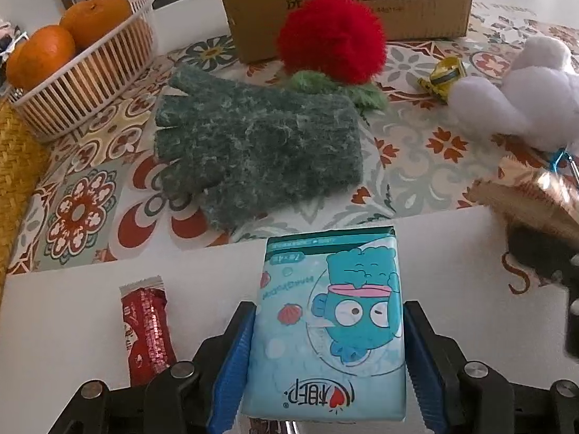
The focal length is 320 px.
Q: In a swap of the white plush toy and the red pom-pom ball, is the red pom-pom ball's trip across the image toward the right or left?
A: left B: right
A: B: right
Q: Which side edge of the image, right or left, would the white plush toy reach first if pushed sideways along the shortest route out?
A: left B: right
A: B: right
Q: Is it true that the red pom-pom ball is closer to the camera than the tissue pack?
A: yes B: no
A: B: no
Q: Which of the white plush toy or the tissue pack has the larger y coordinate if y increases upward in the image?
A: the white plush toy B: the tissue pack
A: A: the white plush toy
